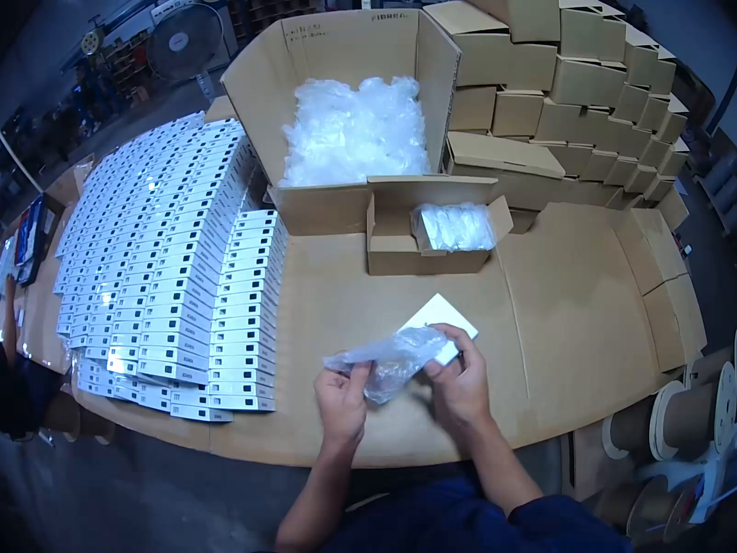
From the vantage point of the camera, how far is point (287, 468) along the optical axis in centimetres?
41.3

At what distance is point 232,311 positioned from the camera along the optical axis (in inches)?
17.27

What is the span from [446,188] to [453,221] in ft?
0.198

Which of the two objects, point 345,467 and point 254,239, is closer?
point 345,467

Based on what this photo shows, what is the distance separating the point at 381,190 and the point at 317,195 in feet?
0.597

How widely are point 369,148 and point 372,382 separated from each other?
17.14 inches

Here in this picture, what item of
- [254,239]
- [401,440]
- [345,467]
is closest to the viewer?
[345,467]

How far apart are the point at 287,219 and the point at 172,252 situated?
0.880ft

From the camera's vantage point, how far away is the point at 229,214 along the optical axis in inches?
19.69

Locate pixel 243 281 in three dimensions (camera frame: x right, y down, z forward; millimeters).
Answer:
(-218, 8, 461)

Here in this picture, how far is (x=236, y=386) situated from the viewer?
1.240 ft

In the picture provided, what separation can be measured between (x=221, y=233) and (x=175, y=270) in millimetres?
129

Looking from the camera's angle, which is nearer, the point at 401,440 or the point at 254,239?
the point at 401,440

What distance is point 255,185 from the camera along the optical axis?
0.585 meters

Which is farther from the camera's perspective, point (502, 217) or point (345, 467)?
point (502, 217)

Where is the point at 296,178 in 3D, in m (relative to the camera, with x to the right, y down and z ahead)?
(-0.138, -0.187, 0.509)

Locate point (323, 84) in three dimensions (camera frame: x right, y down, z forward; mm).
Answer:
(-102, -425, 520)

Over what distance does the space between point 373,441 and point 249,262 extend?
371 mm

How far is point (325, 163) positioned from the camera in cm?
49.0

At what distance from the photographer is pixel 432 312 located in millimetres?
394

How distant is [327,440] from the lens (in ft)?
1.021

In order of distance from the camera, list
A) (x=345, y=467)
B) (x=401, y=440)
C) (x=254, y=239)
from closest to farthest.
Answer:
(x=345, y=467), (x=401, y=440), (x=254, y=239)

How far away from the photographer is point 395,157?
1.718 ft
